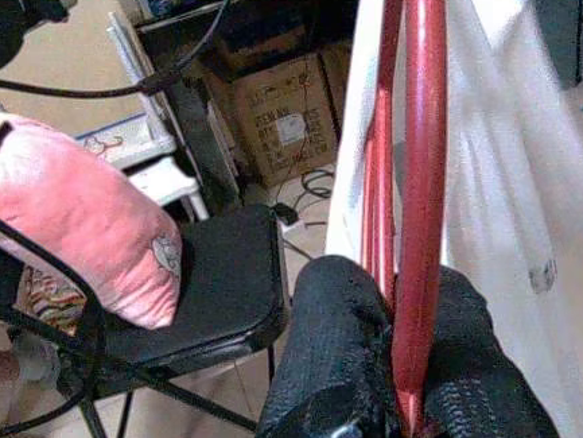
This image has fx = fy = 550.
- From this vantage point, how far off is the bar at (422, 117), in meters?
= 0.062
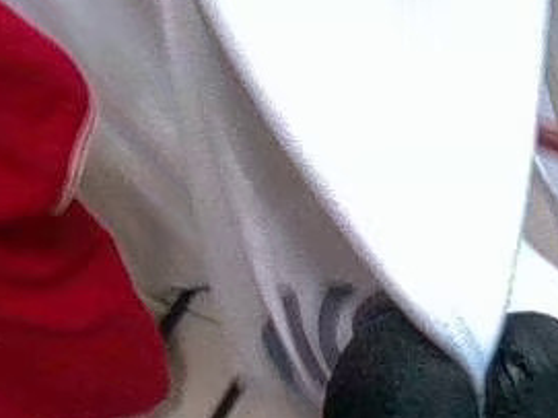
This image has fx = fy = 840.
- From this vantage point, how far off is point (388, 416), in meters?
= 0.067
